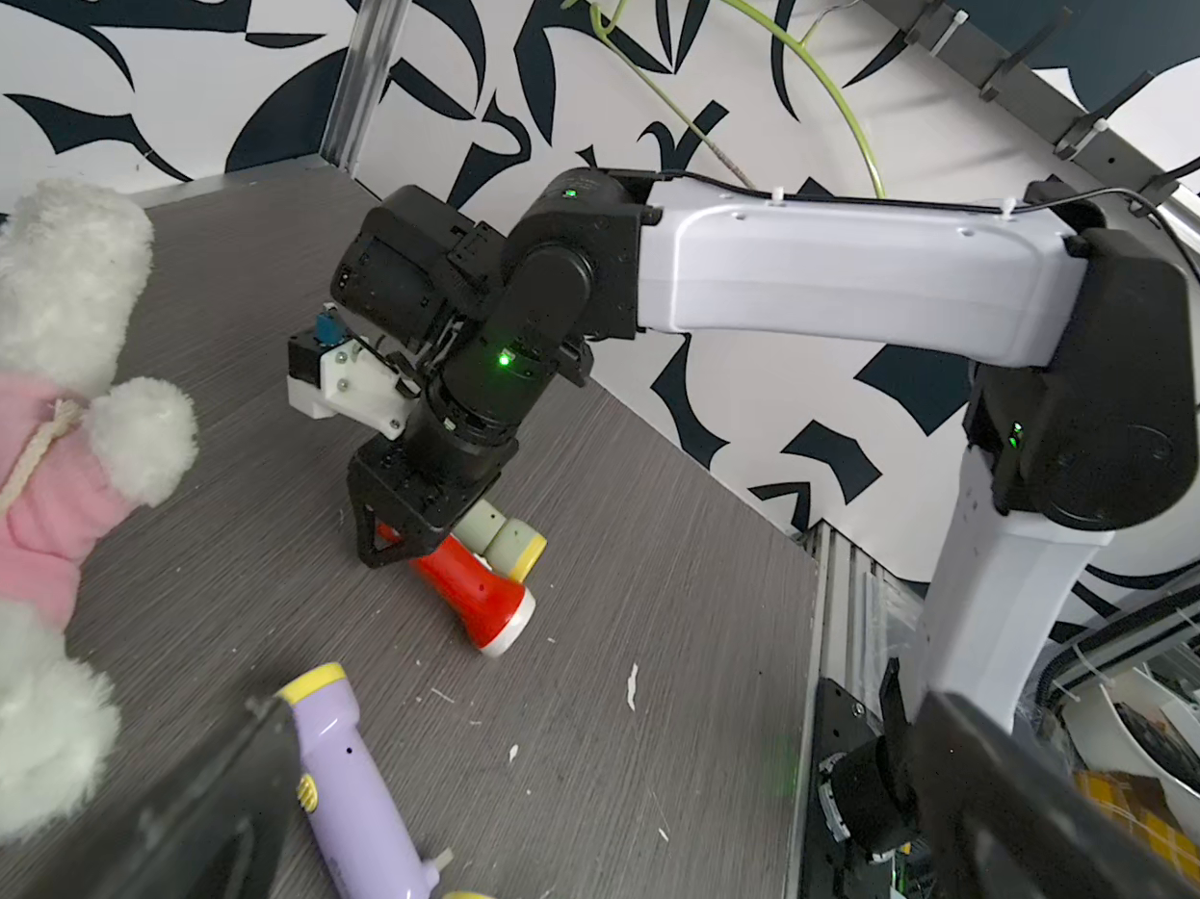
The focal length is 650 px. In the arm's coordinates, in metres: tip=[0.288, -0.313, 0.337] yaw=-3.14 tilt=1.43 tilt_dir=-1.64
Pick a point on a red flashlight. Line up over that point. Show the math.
Red flashlight: at (474, 593)
Where the gripper would land: below the image
Offset right in the image ≈ 0.057 m
Offset up in the image ≈ 0.225 m
Image right, in the arm's axes = (cos(yaw), sin(yaw)) = (cos(-3.14), sin(-3.14)) = (-1.000, -0.002)
Image up, in the arm's axes = (-sin(yaw), cos(yaw)) = (0.002, -1.000)
Move = offset right * image right + offset up * image up = 0.057 * (-1.000, -0.002) + 0.225 * (0.002, -1.000) = (-0.057, -0.225) m
Goal = tip + move = (0.288, -0.313) + (-0.057, -0.225) = (0.231, -0.538) m
Length of the move = sqrt((-0.057)^2 + (-0.225)^2) = 0.232 m
Lined up before the move (within 0.02 m)? 0.232 >= 0.02, so no
